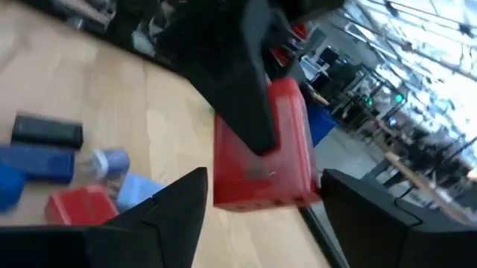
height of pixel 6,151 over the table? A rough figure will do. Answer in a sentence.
Relative to the table, the height of pixel 6,151 is 2 cm.
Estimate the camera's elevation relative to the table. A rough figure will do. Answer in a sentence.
The camera is 24 cm above the table.
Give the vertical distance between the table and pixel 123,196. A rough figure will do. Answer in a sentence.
Pixel 123,196 is 3 cm above the table.
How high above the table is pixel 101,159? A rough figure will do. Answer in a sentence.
Pixel 101,159 is 3 cm above the table.
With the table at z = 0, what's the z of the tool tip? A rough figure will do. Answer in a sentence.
The fingertips are 19 cm off the table.
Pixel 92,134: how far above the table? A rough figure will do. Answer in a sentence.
Pixel 92,134 is 0 cm above the table.
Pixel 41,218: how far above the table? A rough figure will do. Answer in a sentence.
Pixel 41,218 is 0 cm above the table.
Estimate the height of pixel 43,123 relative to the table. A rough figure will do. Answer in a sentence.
Relative to the table, the height of pixel 43,123 is 2 cm.
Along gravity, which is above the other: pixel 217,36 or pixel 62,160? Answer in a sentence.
The one that's higher is pixel 217,36.
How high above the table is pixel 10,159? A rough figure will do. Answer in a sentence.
Pixel 10,159 is 2 cm above the table.
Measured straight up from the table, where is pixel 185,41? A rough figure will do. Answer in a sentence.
Pixel 185,41 is 21 cm above the table.
